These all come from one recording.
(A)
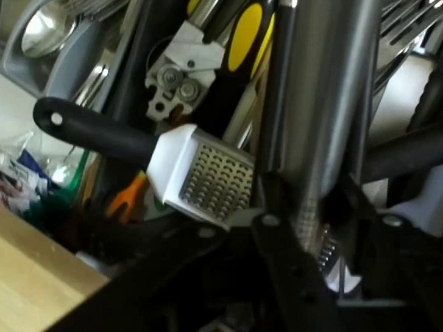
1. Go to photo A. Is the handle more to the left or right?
Left
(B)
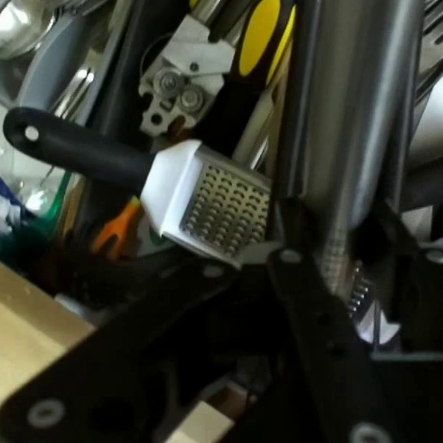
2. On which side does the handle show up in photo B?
Left
